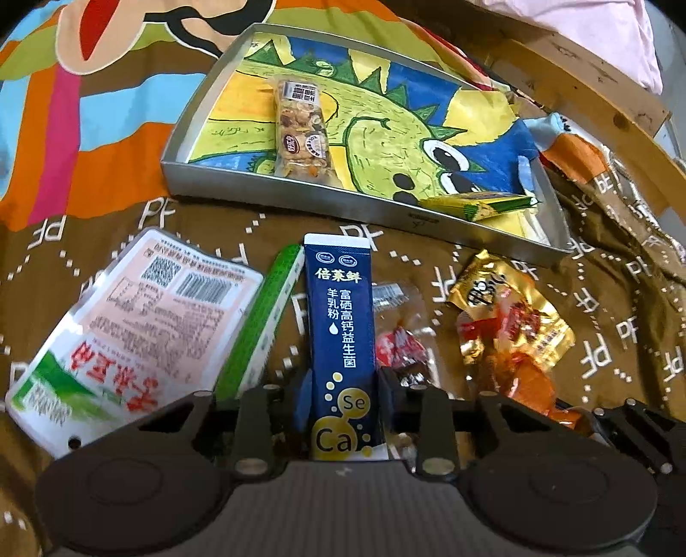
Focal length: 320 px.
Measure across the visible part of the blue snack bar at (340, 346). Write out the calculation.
Physical size ~ 3.1 cm
Edges: (311, 347), (374, 345)
Apparent size = sqrt((374 - 311)**2 + (347 - 345)**2) = 63 px
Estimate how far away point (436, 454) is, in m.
0.063
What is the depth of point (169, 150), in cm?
17.5
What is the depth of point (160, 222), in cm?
19.5
